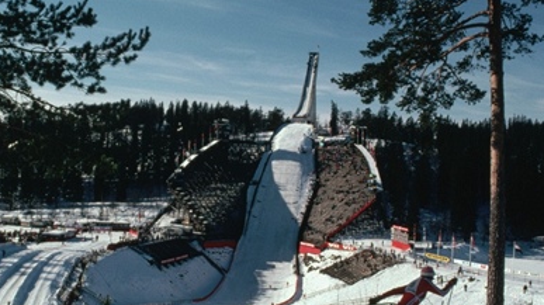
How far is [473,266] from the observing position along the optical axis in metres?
35.6

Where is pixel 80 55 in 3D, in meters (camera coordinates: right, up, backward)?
(-3.71, 1.88, -9.84)

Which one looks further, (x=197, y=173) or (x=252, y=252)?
(x=197, y=173)

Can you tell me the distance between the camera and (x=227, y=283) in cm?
3902

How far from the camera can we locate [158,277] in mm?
35360

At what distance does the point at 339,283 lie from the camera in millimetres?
35027

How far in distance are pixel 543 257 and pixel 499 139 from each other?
41122 mm

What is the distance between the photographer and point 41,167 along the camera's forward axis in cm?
1012

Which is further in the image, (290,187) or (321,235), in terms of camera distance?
(290,187)

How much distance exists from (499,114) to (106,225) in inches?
2072

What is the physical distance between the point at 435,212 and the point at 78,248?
56403mm

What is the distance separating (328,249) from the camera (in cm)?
4157

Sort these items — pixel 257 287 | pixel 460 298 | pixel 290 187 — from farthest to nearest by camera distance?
pixel 290 187 > pixel 257 287 > pixel 460 298

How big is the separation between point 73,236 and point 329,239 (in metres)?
24.3

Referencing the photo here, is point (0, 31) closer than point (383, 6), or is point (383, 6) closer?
point (0, 31)

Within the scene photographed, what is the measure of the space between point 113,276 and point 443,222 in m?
51.4

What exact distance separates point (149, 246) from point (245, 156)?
86.9 ft

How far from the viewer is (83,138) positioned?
10.1m

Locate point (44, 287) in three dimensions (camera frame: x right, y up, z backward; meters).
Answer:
(-12.82, -7.62, -27.98)

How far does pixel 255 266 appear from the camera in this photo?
1649 inches

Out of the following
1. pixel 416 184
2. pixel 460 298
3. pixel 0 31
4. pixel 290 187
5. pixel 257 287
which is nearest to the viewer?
pixel 0 31

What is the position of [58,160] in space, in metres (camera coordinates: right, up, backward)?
(-4.25, -0.17, -9.98)

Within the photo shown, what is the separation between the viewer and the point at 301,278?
38.2 metres
